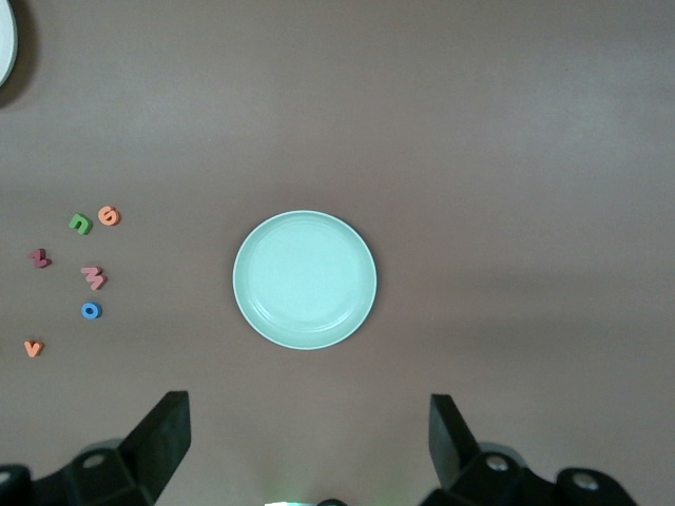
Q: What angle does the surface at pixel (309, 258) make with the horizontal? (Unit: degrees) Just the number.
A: 2
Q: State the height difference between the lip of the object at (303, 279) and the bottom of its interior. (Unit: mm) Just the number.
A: 16
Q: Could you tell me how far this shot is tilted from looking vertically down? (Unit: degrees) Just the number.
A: 11
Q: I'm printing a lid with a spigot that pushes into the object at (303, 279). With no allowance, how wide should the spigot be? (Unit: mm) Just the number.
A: 188
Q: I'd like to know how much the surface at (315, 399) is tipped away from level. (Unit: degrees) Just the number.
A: 0
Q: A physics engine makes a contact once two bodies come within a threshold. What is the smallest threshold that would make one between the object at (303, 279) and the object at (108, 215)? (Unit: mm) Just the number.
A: 178
